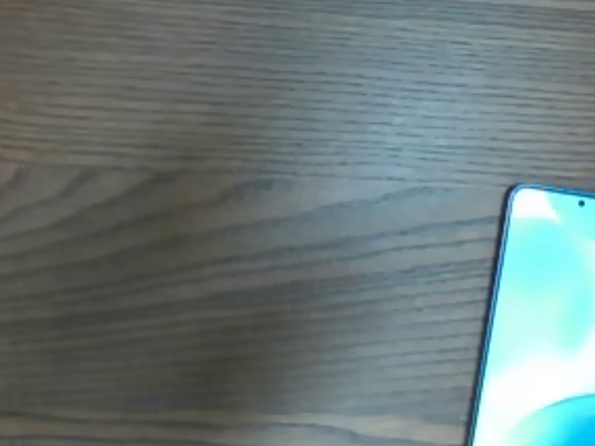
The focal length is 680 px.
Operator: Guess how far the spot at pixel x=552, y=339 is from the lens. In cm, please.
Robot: 33.4 cm
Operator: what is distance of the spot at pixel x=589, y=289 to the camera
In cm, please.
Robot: 33.3 cm
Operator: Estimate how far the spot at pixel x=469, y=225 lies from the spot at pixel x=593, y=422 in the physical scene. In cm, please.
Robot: 12.3 cm
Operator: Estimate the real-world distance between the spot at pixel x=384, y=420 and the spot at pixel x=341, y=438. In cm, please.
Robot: 2.5 cm
